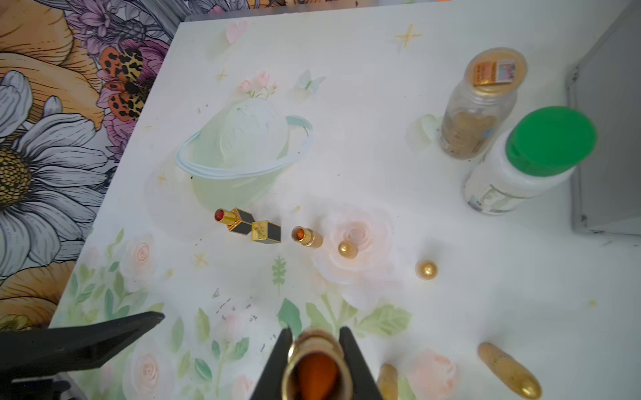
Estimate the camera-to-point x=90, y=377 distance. 38.2 centimeters
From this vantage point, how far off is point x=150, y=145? 46.2 centimeters
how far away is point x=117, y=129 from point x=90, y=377 46.8 centimeters
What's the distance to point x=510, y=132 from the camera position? 16.1 centimeters
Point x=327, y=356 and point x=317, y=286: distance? 21.7 centimeters
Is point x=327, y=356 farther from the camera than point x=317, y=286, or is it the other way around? point x=317, y=286
